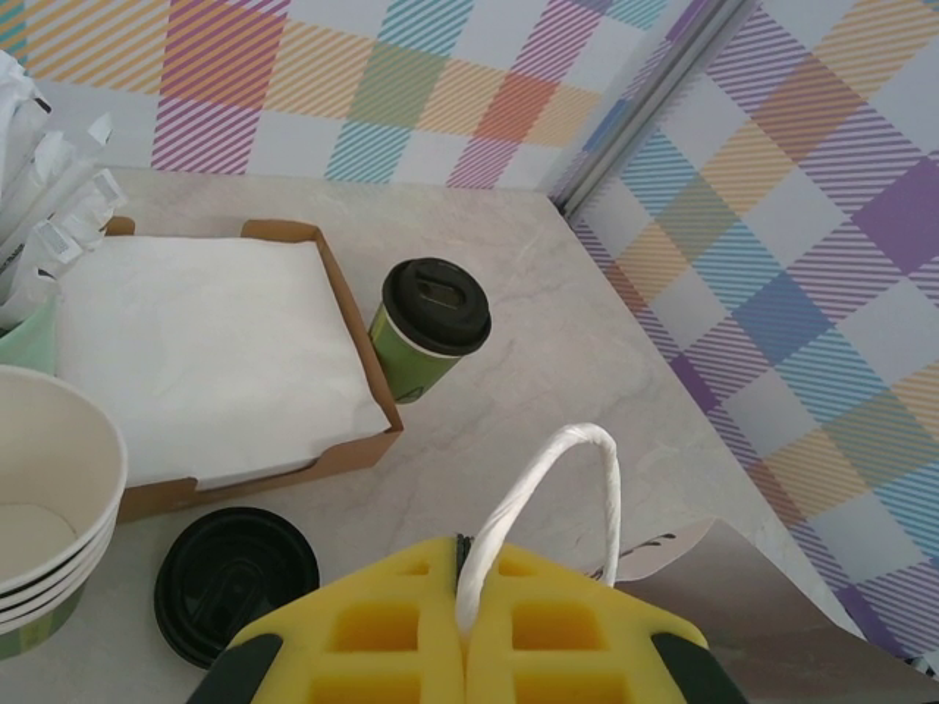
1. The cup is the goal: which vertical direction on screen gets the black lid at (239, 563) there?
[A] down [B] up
B
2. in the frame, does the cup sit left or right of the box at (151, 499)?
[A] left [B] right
B
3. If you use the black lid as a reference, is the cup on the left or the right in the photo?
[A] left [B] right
B
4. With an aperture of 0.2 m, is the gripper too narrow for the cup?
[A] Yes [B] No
B
